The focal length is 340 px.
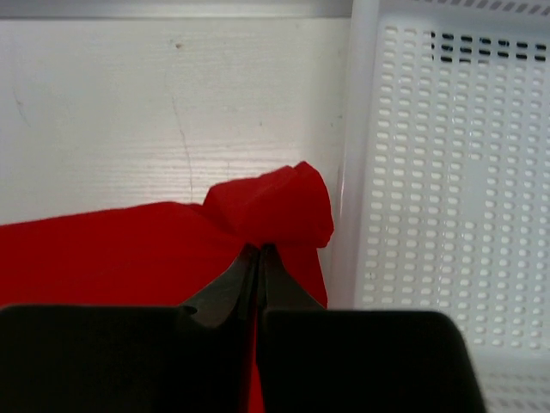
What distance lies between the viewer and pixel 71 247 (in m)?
0.260

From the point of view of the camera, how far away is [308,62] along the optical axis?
269 mm

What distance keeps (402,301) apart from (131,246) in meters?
0.220

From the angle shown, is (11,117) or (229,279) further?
(11,117)

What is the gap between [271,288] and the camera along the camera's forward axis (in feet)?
0.297

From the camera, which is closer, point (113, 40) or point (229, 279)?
point (229, 279)

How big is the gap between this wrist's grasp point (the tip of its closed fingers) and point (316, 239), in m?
0.027

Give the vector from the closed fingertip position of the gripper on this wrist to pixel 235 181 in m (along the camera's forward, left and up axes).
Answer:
(0.114, 0.025, 0.040)

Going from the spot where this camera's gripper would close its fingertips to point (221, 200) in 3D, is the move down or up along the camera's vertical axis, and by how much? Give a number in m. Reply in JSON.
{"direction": "up", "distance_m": 0.025}

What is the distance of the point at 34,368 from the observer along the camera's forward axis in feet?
0.099

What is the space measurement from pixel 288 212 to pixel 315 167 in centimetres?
12.4

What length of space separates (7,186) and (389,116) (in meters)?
0.307

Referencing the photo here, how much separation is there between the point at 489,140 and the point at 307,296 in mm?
265

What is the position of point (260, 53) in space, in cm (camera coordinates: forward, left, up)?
(26.8, 1.2, 12.6)

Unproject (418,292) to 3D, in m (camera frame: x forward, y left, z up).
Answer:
(0.271, -0.116, -0.065)

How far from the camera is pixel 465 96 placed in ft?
0.902

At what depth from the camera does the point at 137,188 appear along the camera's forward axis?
0.264m

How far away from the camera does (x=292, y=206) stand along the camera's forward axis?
157 millimetres

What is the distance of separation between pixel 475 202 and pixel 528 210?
0.048 m

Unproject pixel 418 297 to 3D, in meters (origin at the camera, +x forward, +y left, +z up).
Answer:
(0.271, -0.116, -0.069)

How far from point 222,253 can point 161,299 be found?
61mm

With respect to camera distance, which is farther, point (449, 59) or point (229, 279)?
point (449, 59)

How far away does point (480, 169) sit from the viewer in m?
0.274

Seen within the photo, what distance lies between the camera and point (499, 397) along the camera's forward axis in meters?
0.279

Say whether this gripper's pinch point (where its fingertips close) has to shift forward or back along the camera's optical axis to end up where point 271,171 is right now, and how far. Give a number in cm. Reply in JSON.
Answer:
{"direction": "forward", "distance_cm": 11.9}
